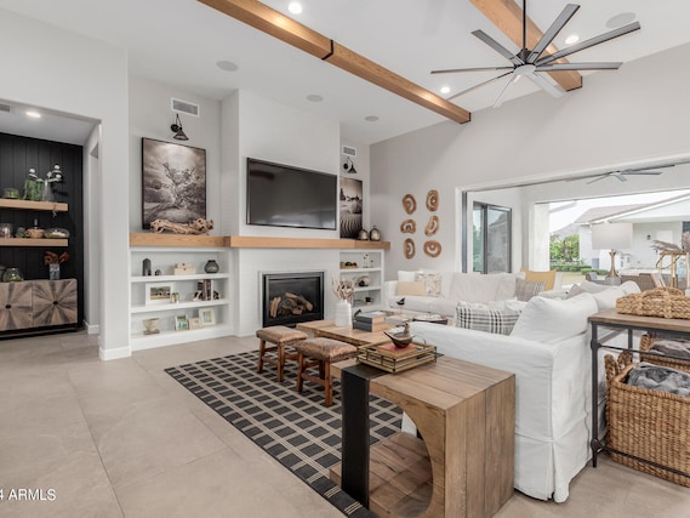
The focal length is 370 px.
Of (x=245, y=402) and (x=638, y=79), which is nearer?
(x=245, y=402)

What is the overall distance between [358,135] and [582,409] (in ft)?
19.3

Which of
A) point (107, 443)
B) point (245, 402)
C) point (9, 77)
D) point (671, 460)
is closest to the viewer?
point (671, 460)

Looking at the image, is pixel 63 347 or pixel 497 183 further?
pixel 497 183

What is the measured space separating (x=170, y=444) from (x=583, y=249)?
7681 mm

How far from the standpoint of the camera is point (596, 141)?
432 cm

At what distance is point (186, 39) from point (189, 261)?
2.64m

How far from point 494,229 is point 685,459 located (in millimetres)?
6297

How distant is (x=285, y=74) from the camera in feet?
14.9

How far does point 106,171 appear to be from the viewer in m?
4.00

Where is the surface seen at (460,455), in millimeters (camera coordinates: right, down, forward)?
(432, 734, 1365)

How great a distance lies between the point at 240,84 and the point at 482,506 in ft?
16.5

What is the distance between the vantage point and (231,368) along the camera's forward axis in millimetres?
3658

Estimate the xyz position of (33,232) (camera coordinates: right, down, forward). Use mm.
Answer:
(-4225, -362, 5198)

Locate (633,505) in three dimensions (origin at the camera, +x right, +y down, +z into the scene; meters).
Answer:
(1.31, 1.12, 1.63)

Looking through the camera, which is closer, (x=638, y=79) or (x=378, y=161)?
(x=638, y=79)

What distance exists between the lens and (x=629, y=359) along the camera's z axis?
92.2 inches

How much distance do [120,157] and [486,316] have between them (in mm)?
4026

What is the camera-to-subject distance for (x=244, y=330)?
5053 millimetres

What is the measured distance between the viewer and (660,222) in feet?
19.9

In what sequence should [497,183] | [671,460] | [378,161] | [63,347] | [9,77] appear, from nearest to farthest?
1. [671,460]
2. [9,77]
3. [63,347]
4. [497,183]
5. [378,161]

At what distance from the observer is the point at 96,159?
16.9ft

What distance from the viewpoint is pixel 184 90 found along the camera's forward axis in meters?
5.00
